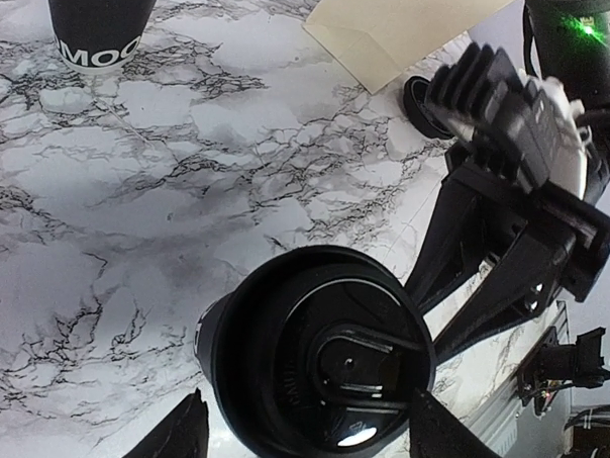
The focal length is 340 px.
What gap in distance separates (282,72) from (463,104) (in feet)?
0.795

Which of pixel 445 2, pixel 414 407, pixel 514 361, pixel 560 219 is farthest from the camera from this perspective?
pixel 514 361

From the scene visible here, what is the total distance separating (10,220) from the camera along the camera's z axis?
0.153 metres

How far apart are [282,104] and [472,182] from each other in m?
0.185

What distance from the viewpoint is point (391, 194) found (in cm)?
32.8

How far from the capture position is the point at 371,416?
111 mm

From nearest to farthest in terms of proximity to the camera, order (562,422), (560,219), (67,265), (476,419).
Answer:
(560,219) → (67,265) → (476,419) → (562,422)

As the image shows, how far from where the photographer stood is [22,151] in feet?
0.537

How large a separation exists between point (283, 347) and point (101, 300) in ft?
0.442

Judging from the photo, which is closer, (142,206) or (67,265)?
(67,265)

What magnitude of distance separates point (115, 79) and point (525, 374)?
2.006 ft

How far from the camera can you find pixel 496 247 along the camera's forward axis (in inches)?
6.72

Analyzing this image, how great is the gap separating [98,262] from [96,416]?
9.4cm

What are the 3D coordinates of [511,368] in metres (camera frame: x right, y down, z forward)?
(0.297, 0.199, 0.400)

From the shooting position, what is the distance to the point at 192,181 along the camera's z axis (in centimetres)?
22.5

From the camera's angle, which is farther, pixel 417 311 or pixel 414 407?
pixel 417 311

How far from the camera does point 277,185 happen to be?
0.260 m

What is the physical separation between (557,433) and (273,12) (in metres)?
0.888

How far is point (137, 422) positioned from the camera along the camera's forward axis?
0.553 ft

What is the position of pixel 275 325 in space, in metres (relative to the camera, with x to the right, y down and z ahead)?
(-0.010, 0.031, 0.107)

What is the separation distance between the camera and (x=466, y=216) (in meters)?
0.149

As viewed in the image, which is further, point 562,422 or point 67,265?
point 562,422

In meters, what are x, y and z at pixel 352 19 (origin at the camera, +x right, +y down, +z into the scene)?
(0.046, -0.203, 0.288)
